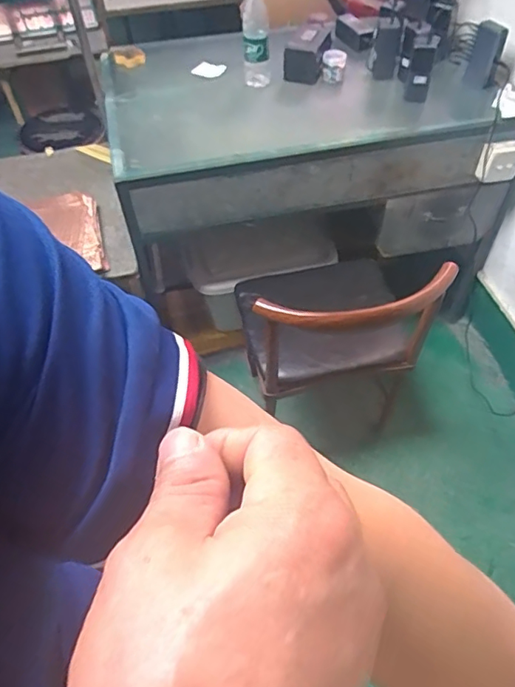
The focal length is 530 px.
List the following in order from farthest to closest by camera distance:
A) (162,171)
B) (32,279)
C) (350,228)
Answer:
1. (350,228)
2. (162,171)
3. (32,279)

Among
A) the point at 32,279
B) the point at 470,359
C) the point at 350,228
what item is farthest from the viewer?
the point at 470,359

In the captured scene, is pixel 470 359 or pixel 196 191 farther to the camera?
pixel 470 359

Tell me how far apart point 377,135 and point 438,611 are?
1.17 meters

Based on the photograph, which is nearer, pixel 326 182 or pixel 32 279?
pixel 32 279

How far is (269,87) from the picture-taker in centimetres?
126.2

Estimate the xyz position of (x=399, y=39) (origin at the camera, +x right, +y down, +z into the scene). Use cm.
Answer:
(33.6, -71.7, 124.9)

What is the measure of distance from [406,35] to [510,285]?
2.289ft

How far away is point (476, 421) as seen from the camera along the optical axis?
151.9cm

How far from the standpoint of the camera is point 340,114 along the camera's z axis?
128.4cm

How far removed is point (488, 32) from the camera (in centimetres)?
120.3

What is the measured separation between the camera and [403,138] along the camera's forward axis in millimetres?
1182

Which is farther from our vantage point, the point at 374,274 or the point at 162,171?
the point at 374,274

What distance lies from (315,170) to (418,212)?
340 mm

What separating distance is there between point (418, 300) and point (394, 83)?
0.69m

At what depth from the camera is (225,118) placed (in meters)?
1.23

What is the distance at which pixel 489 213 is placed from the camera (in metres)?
1.40

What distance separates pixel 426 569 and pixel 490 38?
1324 millimetres

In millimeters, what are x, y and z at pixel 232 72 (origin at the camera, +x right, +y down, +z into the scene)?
(-60, -659, 1305)

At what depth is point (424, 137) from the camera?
46.79 inches

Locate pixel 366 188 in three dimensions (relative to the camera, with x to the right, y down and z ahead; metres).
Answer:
(0.262, -0.371, 1.260)

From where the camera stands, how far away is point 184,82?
1.32 meters

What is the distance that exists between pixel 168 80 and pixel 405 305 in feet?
2.77
